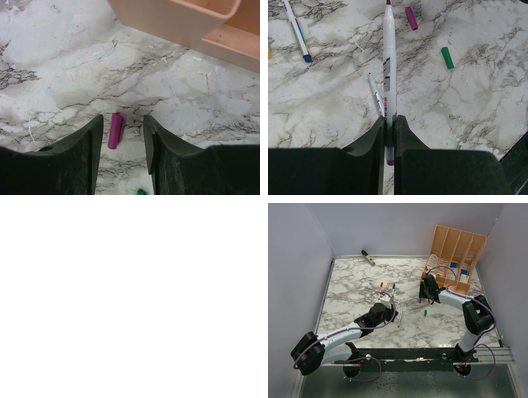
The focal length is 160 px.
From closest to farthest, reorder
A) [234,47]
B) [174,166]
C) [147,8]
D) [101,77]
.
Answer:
[174,166] → [147,8] → [234,47] → [101,77]

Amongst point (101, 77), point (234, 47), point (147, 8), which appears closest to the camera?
point (147, 8)

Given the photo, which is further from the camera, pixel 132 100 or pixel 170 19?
pixel 132 100

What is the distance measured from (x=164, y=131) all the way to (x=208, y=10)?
0.235 feet

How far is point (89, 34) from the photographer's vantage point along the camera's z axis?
18.0 centimetres

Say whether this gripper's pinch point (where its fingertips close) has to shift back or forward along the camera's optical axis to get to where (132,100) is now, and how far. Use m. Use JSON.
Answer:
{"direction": "forward", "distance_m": 0.034}

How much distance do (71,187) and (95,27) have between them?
0.161m

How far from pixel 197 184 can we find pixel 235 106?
0.159 m

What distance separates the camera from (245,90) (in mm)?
166

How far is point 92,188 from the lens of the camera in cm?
9.9

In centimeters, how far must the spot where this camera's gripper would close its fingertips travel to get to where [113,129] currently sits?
3.9

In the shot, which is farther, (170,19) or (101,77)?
(101,77)

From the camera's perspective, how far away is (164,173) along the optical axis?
2.69 inches

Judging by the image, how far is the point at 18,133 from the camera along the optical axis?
0.209 meters

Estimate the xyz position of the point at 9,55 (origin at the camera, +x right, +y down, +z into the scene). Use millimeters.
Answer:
(-150, -52, 196)

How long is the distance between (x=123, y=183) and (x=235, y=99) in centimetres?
16.3

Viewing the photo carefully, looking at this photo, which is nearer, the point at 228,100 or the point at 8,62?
the point at 228,100

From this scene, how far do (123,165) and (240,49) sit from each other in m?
0.178

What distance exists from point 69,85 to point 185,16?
145mm

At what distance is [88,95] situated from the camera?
0.621 ft

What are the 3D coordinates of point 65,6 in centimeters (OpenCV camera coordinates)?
(-7.4, -10.4, 17.9)

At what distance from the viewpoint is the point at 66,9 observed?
0.179 meters

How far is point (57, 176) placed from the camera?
5.6 centimetres

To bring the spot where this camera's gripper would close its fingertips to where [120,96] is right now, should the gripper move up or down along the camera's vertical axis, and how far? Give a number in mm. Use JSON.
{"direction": "up", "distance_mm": 20}

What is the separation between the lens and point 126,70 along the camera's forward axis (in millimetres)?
180

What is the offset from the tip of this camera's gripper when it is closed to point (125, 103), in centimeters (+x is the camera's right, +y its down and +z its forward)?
(0.1, -1.2, 3.6)

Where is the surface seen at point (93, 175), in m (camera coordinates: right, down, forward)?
(-0.024, 0.050, 0.102)
